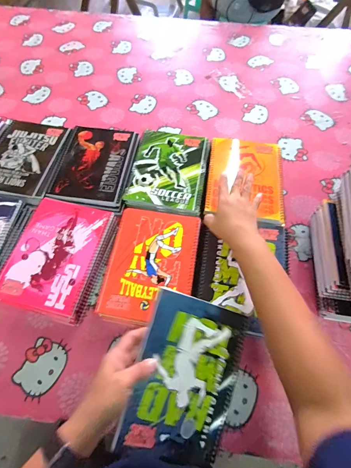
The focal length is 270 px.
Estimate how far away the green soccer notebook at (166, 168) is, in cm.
58.7
